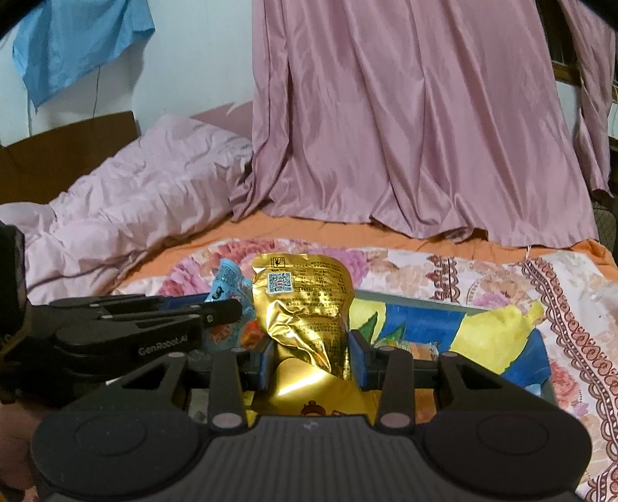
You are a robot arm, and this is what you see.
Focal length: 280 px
| camera depth of pixel 443,370 | 8 cm |
| pixel 263,265 depth value | 15 cm |
| camera-to-pixel 234,30 distance | 96 cm |
